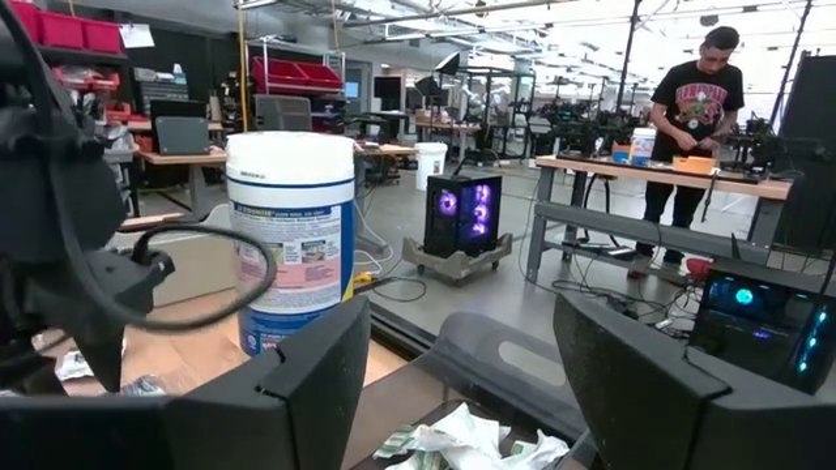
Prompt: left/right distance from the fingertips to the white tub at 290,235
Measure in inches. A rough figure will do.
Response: Left 5 in

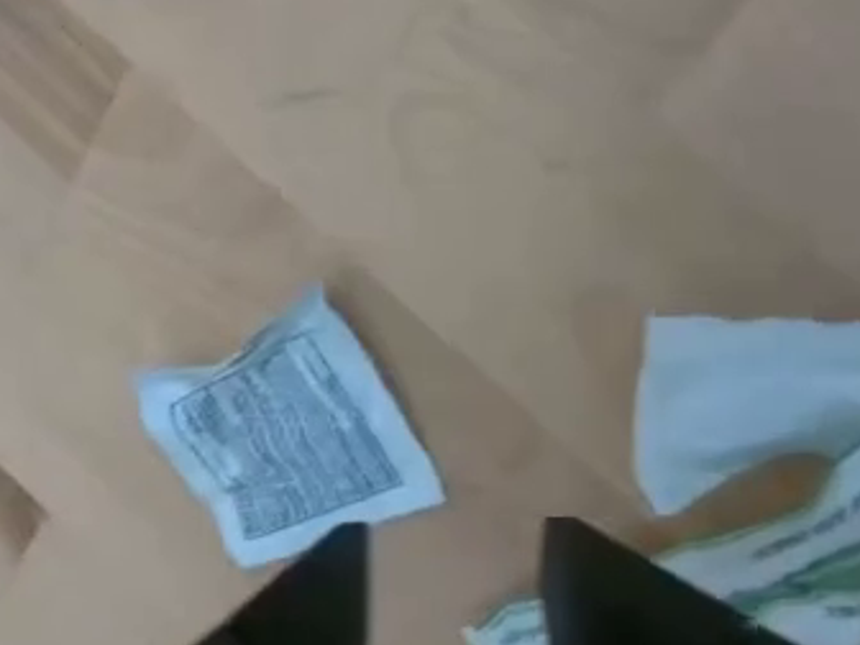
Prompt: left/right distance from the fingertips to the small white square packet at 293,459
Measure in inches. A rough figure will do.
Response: Left 1 in

